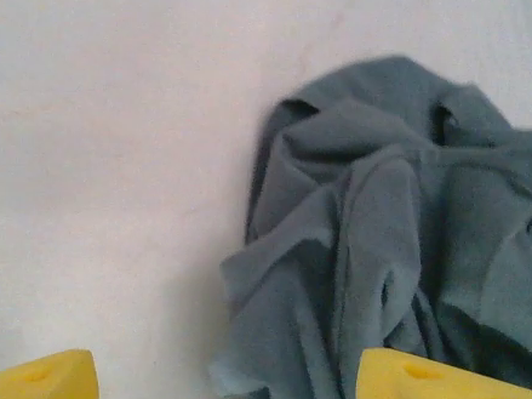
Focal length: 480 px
distance left right from fingers to the grey cloth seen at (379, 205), in mm? Use signs: + is right. -> +66
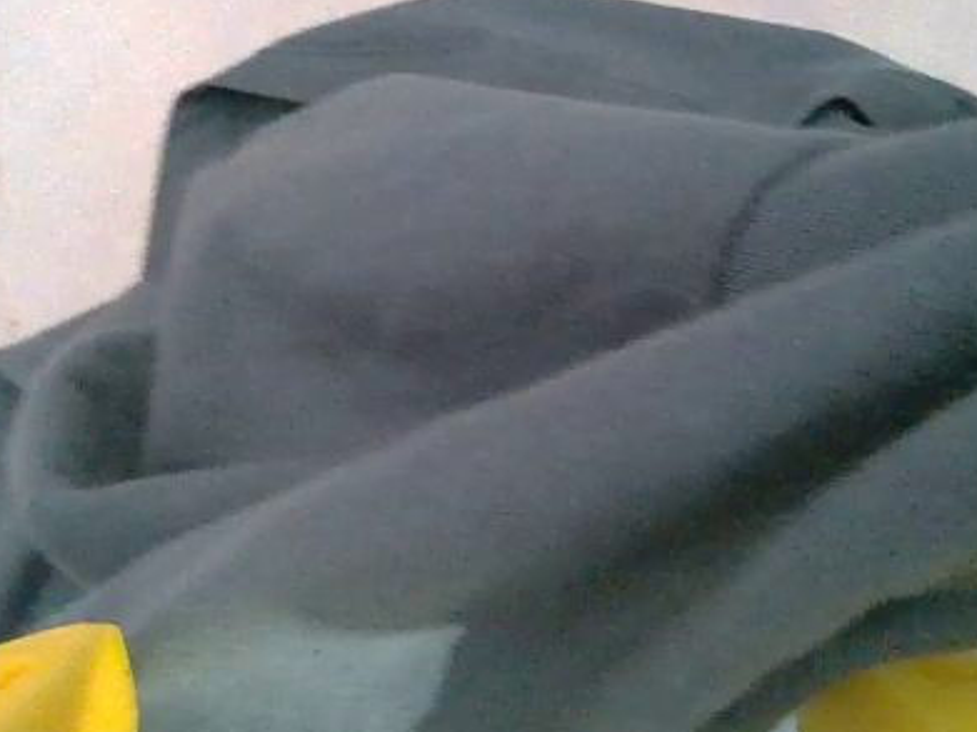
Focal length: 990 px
distance left right from fingers to the grey cloth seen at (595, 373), in mm? Positive means right. -> +12
